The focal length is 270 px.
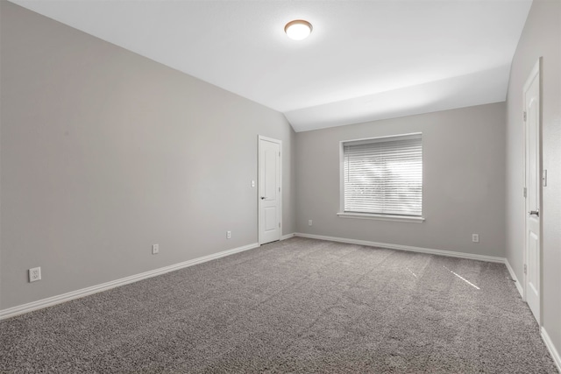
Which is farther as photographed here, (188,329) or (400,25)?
(400,25)

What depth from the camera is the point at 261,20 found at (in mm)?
2695

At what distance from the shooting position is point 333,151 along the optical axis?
5801 millimetres

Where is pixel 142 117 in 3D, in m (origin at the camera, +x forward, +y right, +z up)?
(3.46, -1.76, 0.88)

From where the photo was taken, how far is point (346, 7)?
2.47 metres

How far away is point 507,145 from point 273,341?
4197 millimetres

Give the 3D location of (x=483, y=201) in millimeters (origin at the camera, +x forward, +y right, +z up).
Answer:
(4254, 3168, -233)

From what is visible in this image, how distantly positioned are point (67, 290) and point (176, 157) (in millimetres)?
1963

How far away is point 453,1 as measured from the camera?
2.39m

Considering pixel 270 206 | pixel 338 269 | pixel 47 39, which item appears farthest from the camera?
pixel 270 206

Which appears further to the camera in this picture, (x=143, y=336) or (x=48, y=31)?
(x=48, y=31)

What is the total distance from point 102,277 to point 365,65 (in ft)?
13.5

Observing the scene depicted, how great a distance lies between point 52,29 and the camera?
2703 mm

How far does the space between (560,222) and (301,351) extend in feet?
6.09

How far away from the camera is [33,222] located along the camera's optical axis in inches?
101

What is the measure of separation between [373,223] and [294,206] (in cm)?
181

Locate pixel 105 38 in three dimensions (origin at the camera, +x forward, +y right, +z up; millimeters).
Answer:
(3074, -1973, 1671)

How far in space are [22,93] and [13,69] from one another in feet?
0.68

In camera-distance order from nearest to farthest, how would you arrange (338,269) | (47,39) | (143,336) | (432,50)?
(143,336) → (47,39) → (432,50) → (338,269)

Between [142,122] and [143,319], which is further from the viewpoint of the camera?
[142,122]

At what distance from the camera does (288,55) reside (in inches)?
134

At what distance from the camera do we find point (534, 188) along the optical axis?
240 cm

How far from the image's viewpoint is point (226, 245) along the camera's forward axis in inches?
181
